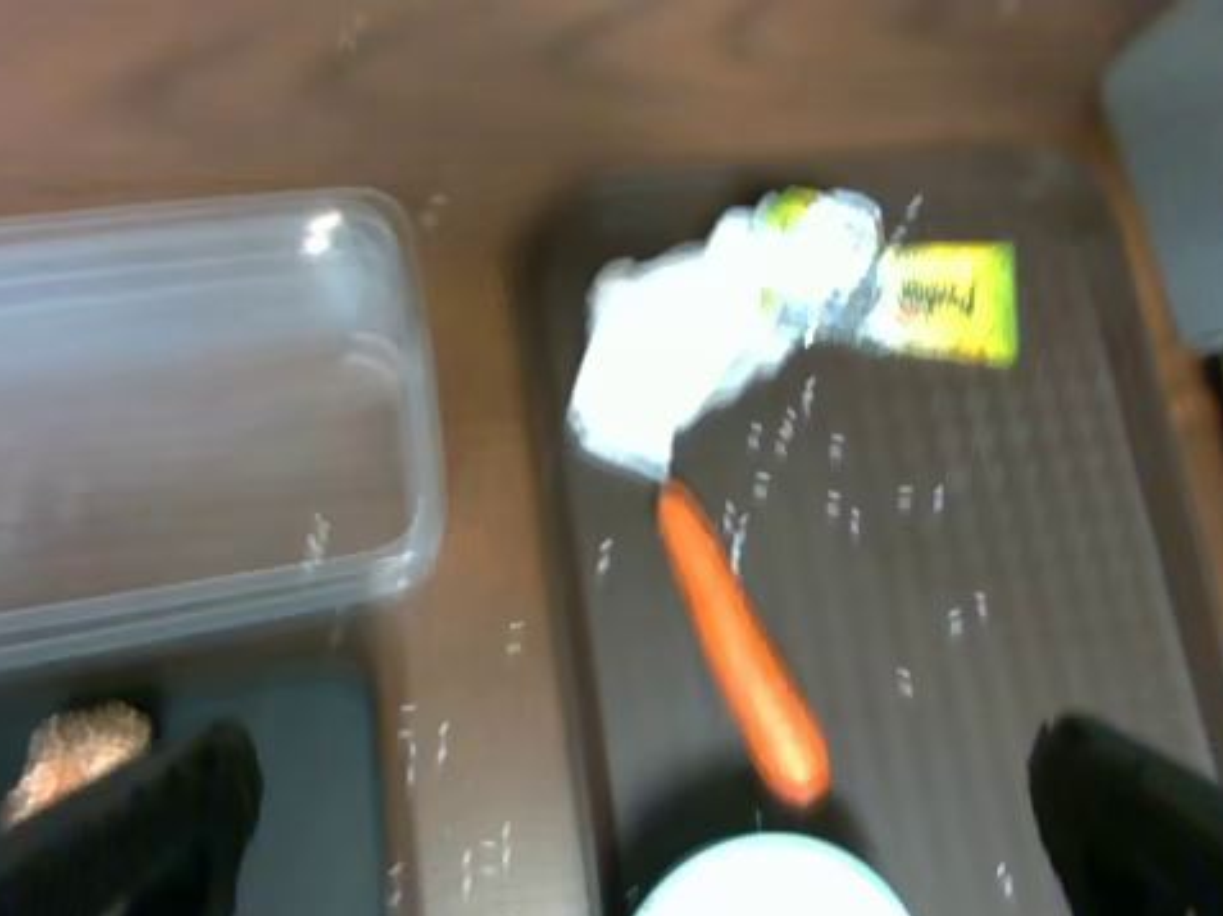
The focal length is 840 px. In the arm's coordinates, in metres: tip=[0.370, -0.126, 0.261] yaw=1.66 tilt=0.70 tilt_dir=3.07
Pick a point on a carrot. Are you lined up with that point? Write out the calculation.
Carrot: pixel (778, 722)
Spot straight below the gripper: (563, 685)
Offset right in the image ~ 0.085 m
Offset up in the image ~ -0.014 m
Image right, in the arm's axes = (cos(yaw), sin(yaw)) = (cos(1.66), sin(1.66)) = (-0.089, 0.996)
Image up, in the arm's axes = (-sin(yaw), cos(yaw)) = (-0.996, -0.089)
Move = offset right * image right + offset up * image up = 0.085 * (-0.089, 0.996) + (-0.014) * (-0.996, -0.089) = (0.006, 0.086) m
Goal = tip + move = (0.370, -0.126) + (0.006, 0.086) = (0.376, -0.040) m
Distance to move = sqrt(0.006**2 + 0.086**2) = 0.086 m
Lined up (within 0.02 m)? 0.086 >= 0.02, so no
